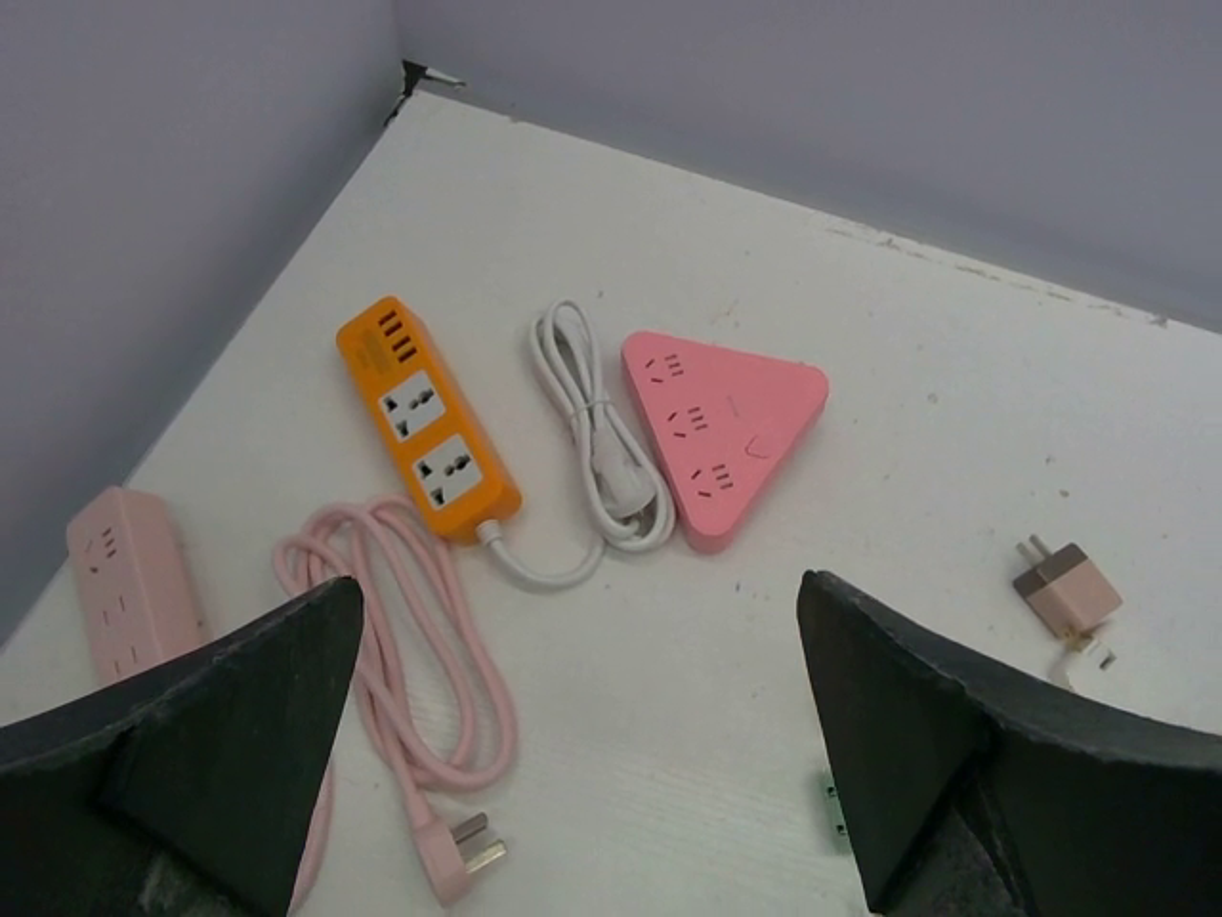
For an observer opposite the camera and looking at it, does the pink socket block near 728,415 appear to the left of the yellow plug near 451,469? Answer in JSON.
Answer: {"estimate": "yes"}
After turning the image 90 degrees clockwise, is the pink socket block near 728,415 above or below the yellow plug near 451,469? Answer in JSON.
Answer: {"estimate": "below"}
